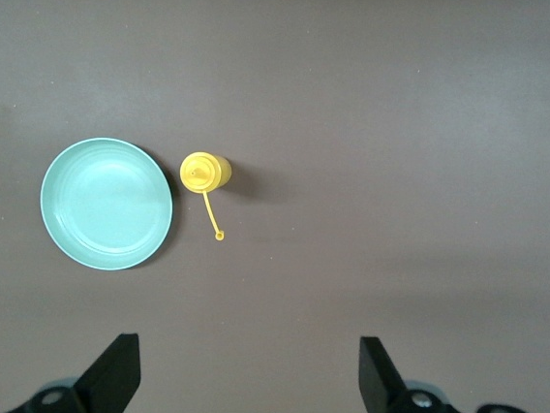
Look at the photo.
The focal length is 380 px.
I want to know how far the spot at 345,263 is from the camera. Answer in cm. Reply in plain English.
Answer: In this image, the depth of the spot at 345,263 is roughly 58 centimetres.
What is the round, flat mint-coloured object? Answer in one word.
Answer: Plate
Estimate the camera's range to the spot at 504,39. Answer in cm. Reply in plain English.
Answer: Along the camera's viewing axis, the spot at 504,39 is 53 centimetres out.
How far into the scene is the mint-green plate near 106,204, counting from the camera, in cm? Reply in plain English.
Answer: The scene depth at the mint-green plate near 106,204 is 58 centimetres.
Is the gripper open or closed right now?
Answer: The gripper is open, with its two black fingers spread wide apart.
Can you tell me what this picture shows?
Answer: Two black gripper fingers reach in from the bottom edge over a plain grey-brown surface, where a mint-green plate sits beside a small yellow bottle with a strap-like cap.
